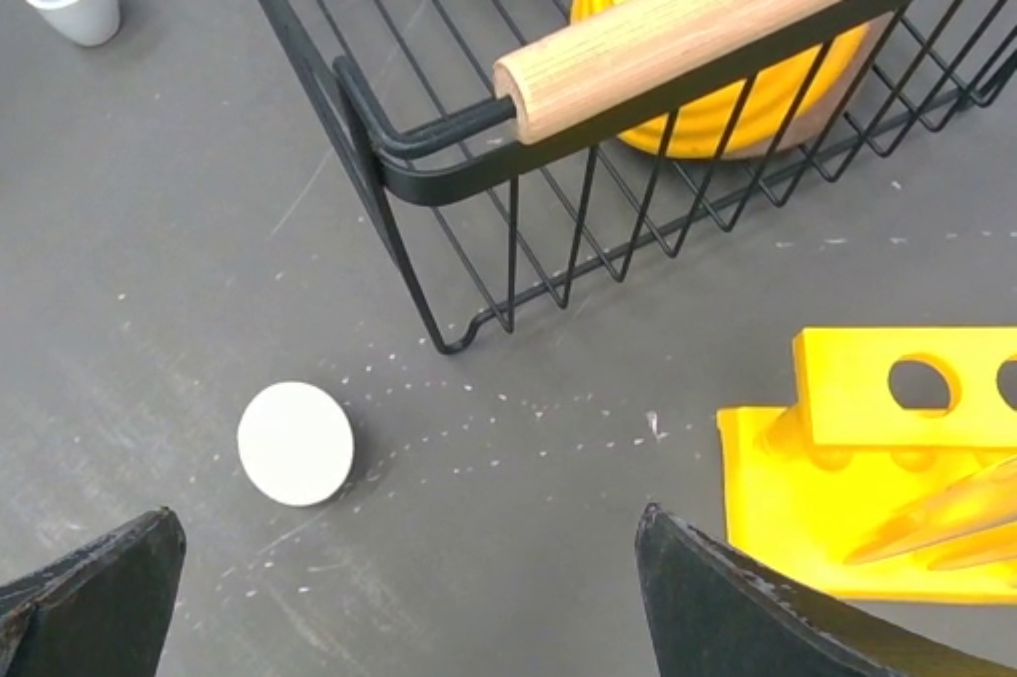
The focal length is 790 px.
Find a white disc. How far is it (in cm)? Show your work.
Pixel: (293, 433)
Endpoints: (295, 383), (295, 505)
Span in the image = 505 - 383 = 122 px
Actual span ≈ 5.2 cm
Depth = focal length · actual span / span in the image = 790 · 5.2 / 122 = 33.7 cm
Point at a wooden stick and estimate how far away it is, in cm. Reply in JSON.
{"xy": [657, 37], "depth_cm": 15.9}
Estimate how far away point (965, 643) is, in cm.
29.9
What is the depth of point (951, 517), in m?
0.22
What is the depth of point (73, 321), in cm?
37.9
